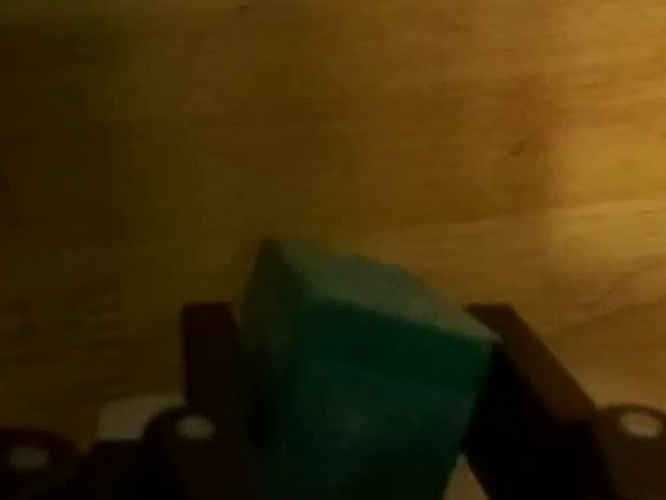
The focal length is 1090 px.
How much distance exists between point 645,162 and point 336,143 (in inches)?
2.14

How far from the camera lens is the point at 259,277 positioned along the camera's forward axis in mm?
170

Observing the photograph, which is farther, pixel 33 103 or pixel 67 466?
pixel 33 103

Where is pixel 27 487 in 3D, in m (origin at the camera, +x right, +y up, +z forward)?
(-0.031, -0.024, 0.108)

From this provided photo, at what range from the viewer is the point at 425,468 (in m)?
0.146

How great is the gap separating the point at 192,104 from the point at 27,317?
4.6 centimetres

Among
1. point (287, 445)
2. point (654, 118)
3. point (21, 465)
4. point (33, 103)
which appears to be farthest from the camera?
point (654, 118)

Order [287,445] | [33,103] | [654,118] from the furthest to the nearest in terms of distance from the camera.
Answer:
[654,118], [33,103], [287,445]

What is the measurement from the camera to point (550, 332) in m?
0.203

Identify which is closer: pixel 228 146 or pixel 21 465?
pixel 21 465

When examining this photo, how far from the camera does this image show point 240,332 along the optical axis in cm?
15.5

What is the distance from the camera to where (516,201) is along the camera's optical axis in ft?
0.648

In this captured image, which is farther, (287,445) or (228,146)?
(228,146)

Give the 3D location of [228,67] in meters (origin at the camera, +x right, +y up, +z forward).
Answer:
(-0.018, 0.030, 0.183)

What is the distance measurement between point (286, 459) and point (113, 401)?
56 millimetres

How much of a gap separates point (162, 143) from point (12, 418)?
0.055m

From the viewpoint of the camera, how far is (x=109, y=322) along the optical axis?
0.186 meters

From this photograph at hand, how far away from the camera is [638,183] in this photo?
0.201m

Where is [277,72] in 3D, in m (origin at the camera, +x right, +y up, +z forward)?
(-0.010, 0.030, 0.185)

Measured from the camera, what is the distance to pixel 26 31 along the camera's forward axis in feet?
0.576

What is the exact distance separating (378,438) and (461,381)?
0.013 metres

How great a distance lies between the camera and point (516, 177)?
0.646 ft

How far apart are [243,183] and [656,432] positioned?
83mm
